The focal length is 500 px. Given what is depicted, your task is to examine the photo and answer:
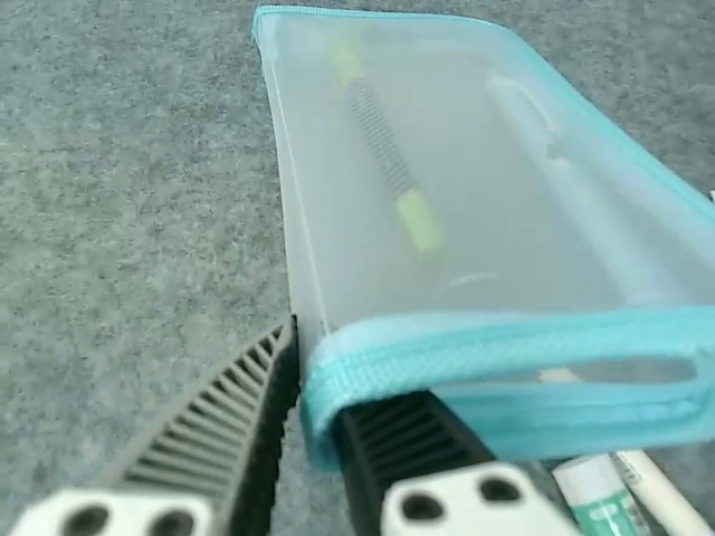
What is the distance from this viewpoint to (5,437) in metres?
0.173

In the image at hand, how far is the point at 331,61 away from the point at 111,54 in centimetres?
10.5

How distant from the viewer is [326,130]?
22.4 cm

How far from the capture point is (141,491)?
0.075 m

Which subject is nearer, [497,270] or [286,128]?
[497,270]

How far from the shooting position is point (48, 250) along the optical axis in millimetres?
200

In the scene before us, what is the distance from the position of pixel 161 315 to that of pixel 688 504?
19.3cm

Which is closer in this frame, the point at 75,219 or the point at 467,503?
the point at 467,503

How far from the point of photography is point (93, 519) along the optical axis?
70 millimetres

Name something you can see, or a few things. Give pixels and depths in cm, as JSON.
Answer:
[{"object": "yellow-green pen", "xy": [385, 155], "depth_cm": 22.0}]

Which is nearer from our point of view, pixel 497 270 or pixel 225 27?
pixel 497 270

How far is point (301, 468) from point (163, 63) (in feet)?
0.632

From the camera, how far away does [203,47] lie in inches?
9.60

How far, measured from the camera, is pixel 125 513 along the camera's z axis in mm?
69

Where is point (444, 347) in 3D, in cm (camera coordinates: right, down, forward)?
(1.8, 1.6, 10.5)

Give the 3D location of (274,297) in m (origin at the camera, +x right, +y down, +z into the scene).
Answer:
(-0.032, 0.010, 0.193)

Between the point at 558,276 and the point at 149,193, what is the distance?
0.547 ft

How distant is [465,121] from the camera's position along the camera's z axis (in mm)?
228
